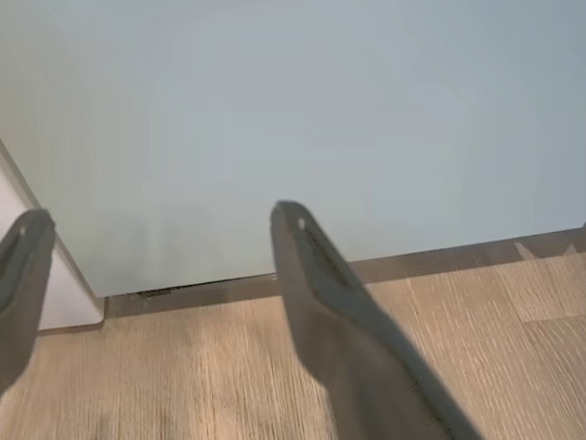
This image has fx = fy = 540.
Operator: what is distance of pixel [409, 295] to the camera
Round it. Use a full sentence.
Robot: The range from the camera to pixel [409, 295] is 57 cm.
Operator: what is distance of pixel [528, 164] to the camera
Round it. Use a full sentence.
Robot: The range from the camera to pixel [528, 164] is 42 cm.
Operator: what is distance of pixel [562, 258] to the camera
Round it. Use a full sentence.
Robot: The range from the camera to pixel [562, 258] is 59 cm.
Operator: what is distance of pixel [584, 158] to the camera
Round it. Use a full sentence.
Robot: The range from the camera to pixel [584, 158] is 43 cm.
Operator: what is distance of pixel [147, 127] to the camera
Round it. Use a full sentence.
Robot: The range from the camera to pixel [147, 127] is 30 cm.
